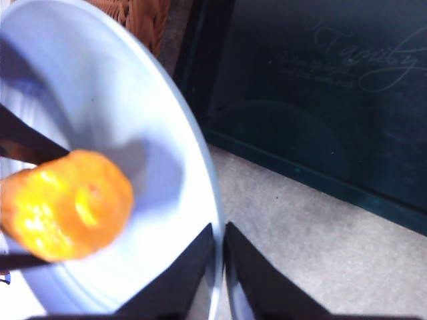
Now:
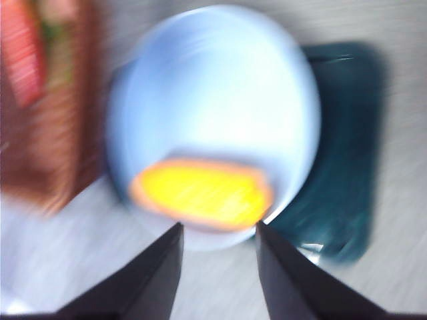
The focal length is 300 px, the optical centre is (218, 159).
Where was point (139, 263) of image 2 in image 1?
on the gripper
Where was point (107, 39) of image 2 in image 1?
out of view
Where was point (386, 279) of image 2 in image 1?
out of view
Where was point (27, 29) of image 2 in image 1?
out of view
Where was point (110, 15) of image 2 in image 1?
out of view
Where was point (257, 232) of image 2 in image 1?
on the gripper
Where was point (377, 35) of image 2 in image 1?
out of view
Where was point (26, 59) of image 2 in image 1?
out of view
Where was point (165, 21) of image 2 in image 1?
out of view
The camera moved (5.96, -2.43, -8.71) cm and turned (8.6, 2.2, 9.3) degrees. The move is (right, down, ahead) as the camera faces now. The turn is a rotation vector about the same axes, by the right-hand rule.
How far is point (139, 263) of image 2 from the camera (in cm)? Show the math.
In image 1: it moves with the camera, so can't triangulate
Depth ≈ 8.7 cm
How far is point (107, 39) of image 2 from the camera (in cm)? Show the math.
In image 1: out of view, so can't triangulate
Depth ≈ 34.8 cm
